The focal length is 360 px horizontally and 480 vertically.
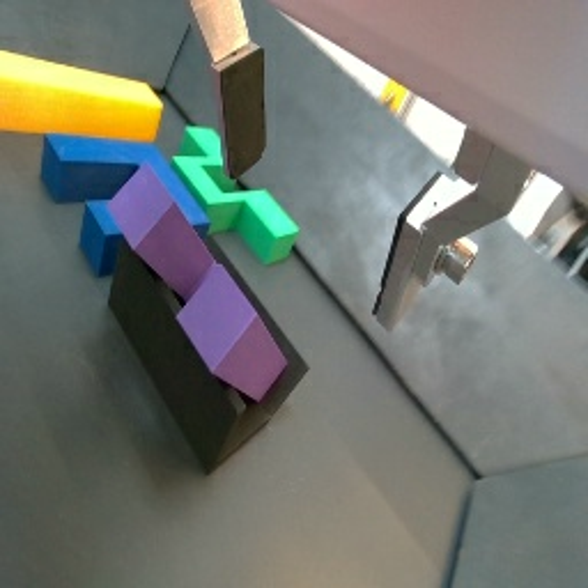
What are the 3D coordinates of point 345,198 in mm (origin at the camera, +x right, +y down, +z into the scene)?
(73, -91, 446)

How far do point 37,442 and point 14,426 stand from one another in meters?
0.013

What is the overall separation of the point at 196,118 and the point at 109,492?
0.419 m

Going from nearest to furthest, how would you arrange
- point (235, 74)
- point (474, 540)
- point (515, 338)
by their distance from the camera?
1. point (235, 74)
2. point (474, 540)
3. point (515, 338)

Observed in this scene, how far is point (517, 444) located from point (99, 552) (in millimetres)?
368

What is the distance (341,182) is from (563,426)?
307 millimetres

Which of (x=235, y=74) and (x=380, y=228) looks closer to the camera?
(x=235, y=74)

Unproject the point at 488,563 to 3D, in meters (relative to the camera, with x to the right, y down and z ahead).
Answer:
(0.146, 0.145, 0.258)

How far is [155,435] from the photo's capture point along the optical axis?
21.6 cm

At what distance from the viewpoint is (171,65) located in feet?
1.730

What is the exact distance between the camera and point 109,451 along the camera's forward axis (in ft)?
0.646

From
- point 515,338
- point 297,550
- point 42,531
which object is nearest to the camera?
point 42,531

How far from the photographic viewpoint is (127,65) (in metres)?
0.471

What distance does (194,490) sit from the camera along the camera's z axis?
208 millimetres

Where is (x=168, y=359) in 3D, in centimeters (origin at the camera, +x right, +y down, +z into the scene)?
(-7.3, 2.9, 22.2)

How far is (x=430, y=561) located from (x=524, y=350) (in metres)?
0.211

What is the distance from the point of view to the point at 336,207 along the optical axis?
1.458ft

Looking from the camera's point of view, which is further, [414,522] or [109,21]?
[109,21]

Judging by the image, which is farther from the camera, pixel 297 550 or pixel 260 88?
pixel 297 550

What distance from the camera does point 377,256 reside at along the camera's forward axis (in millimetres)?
422

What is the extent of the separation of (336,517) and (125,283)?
0.186 metres

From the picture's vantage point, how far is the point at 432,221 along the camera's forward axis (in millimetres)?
105

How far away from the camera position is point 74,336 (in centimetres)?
22.8
